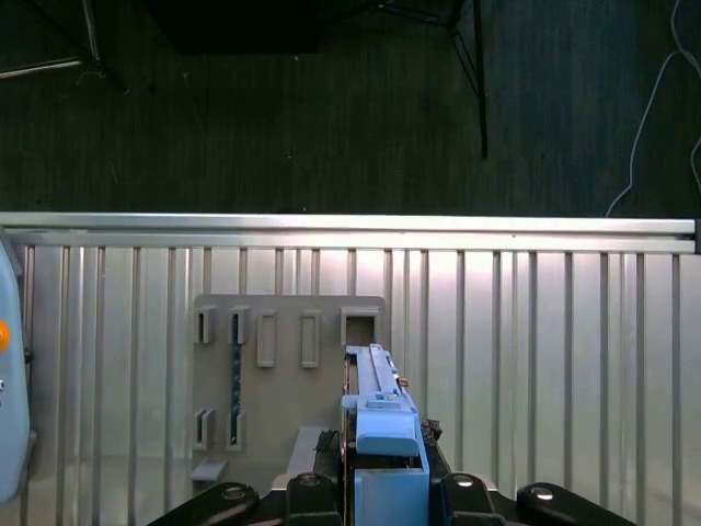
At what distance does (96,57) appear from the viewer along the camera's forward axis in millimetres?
1169

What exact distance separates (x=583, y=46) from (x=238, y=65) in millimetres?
1065

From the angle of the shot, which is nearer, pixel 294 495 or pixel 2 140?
pixel 294 495

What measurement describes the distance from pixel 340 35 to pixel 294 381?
1.187 metres

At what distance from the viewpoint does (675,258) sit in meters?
0.477

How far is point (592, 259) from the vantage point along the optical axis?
0.475m

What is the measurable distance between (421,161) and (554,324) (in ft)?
2.988

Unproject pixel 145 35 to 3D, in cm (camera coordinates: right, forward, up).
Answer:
(-63.0, 131.1, 71.2)

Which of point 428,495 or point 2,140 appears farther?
point 2,140

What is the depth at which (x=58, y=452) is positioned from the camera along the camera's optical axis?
1.551ft

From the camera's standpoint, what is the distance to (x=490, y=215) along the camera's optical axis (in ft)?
4.262

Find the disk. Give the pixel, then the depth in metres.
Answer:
[379,418], 0.135 metres

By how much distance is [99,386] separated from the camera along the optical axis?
0.477 meters

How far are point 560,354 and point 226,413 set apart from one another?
0.369 meters

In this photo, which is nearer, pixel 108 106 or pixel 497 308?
pixel 497 308

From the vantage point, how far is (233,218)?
1.561 feet

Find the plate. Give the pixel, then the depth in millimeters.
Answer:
(278, 407), 462 millimeters

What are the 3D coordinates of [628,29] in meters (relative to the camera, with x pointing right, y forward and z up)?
(0.863, 1.333, 0.744)

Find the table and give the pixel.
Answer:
[549, 351]

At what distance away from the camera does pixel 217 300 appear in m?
0.467
